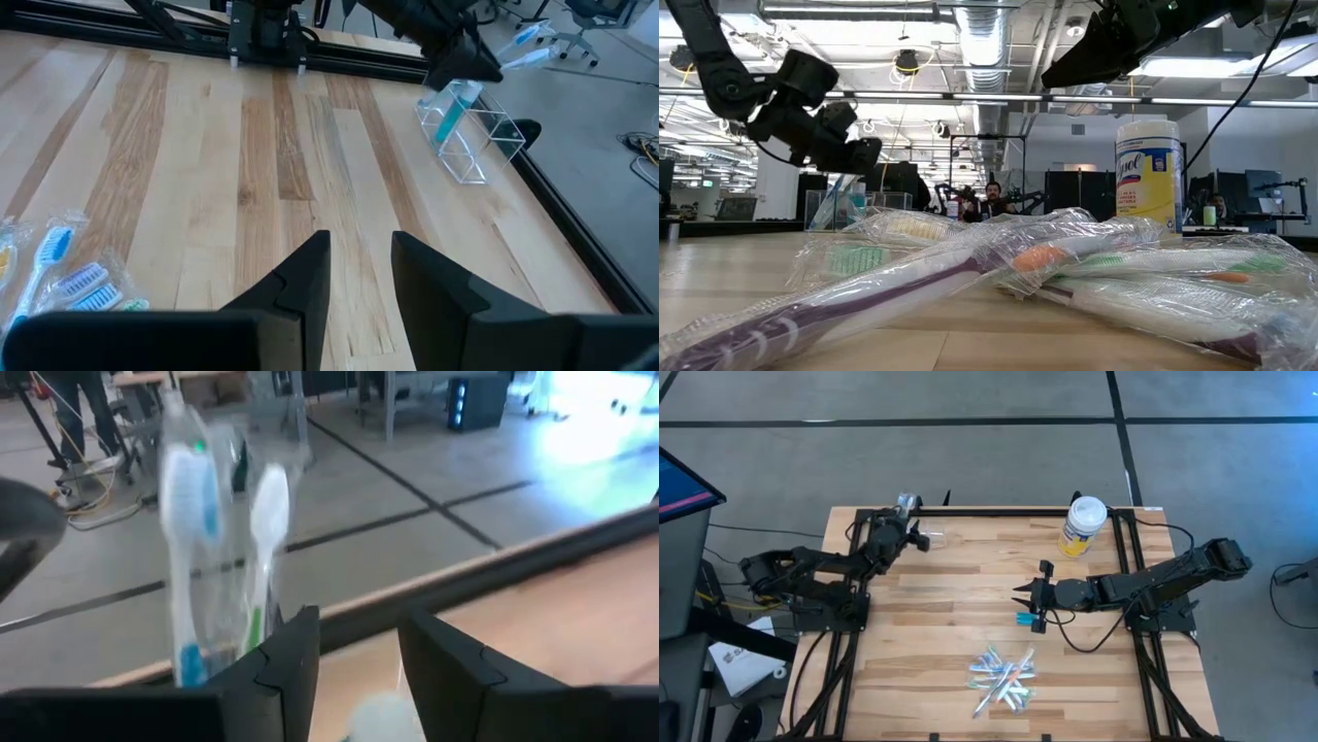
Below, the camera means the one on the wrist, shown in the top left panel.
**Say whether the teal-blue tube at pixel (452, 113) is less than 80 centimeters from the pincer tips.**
yes

